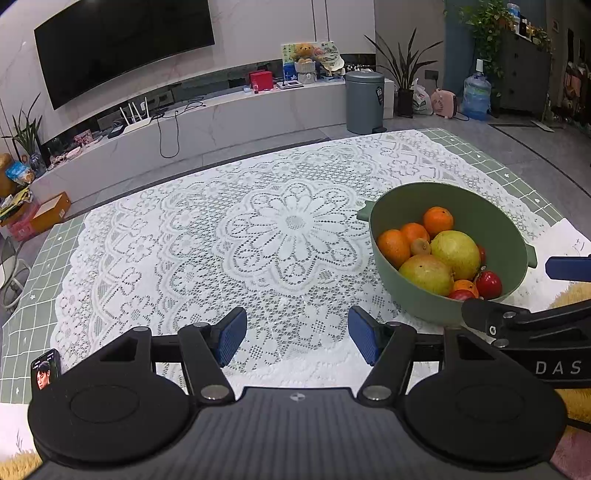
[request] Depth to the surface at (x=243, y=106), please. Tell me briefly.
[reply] The surface at (x=243, y=106) sits about 1.55 m away.
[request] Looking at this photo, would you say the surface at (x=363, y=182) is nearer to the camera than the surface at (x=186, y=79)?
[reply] Yes
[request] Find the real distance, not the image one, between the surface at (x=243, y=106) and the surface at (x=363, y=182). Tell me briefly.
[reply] My estimate is 1.38 m.
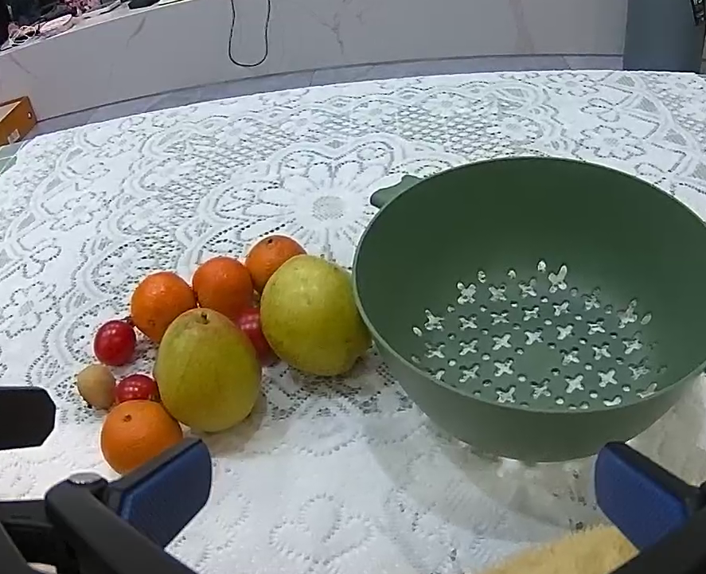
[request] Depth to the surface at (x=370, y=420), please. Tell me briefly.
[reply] The surface at (x=370, y=420) sits about 0.33 m away.
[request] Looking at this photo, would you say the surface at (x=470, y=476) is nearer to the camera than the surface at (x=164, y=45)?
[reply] Yes
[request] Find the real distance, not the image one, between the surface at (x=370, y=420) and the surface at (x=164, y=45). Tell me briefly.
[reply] My estimate is 1.82 m.
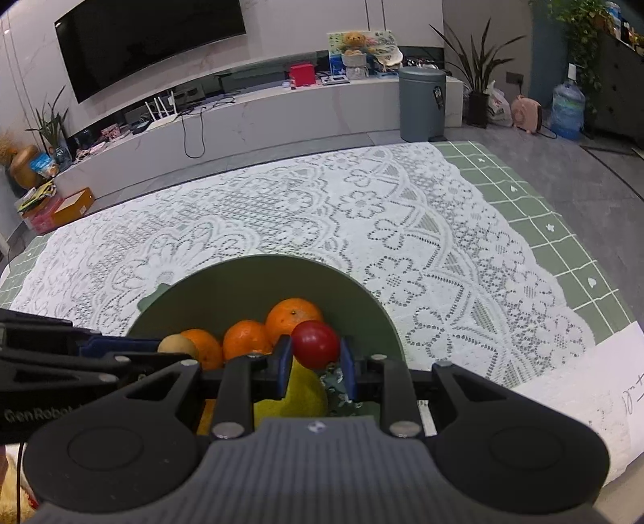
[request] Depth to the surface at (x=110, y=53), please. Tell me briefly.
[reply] The surface at (x=110, y=53) sits about 1.14 m away.
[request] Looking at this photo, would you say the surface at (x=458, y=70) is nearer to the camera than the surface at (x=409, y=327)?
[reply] No
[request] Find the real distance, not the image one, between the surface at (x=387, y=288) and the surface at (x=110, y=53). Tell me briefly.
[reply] My estimate is 2.08 m.
